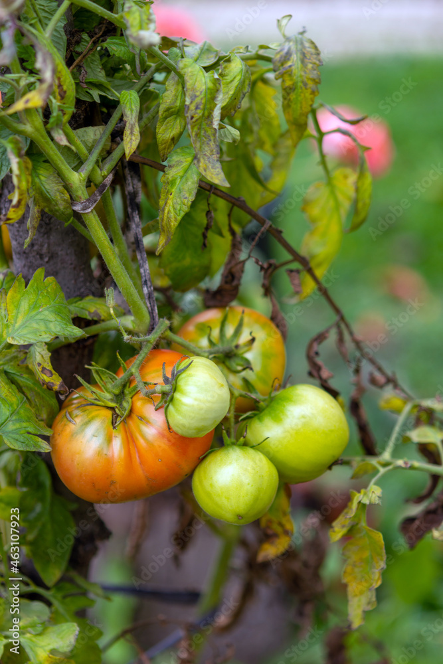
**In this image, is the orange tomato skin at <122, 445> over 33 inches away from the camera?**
No.

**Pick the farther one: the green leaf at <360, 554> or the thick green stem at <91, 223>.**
green leaf

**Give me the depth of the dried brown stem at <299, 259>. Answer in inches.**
21.8

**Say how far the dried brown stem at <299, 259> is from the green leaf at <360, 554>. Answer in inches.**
7.0

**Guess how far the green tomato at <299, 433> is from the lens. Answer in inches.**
18.8

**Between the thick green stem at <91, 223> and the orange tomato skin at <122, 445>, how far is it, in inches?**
4.4

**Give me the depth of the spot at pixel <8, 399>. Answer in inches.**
17.5

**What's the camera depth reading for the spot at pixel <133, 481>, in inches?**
17.9

